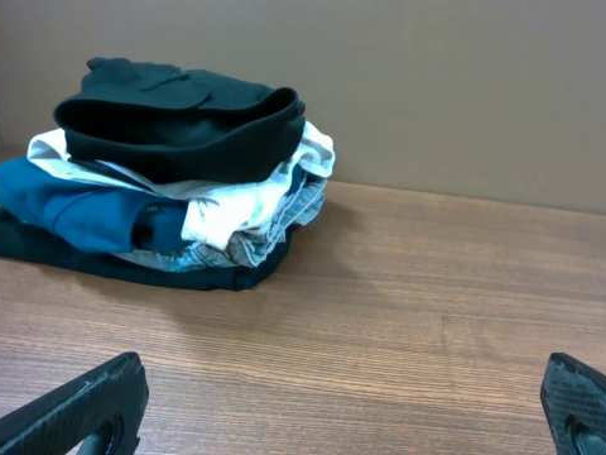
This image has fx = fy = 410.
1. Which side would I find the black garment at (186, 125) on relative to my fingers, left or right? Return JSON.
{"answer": "left"}
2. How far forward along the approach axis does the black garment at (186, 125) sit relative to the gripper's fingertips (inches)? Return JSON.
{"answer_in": 9.7}
